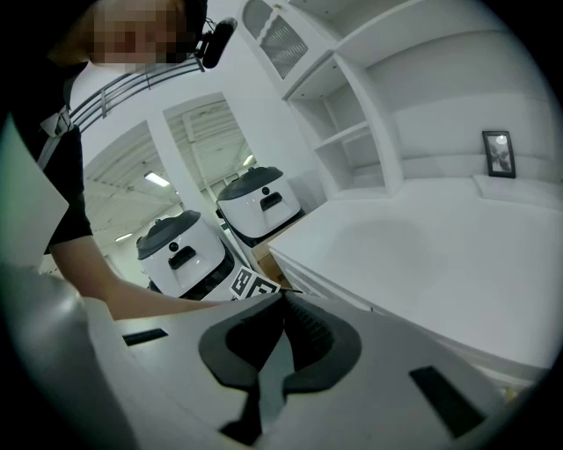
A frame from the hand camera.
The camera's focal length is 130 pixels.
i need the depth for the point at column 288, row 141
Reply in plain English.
That's 97.2 centimeters.
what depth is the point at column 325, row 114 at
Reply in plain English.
The point at column 325, row 114 sits about 55.2 centimeters away.
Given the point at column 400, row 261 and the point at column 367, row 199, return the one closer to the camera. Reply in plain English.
The closer one is the point at column 400, row 261.
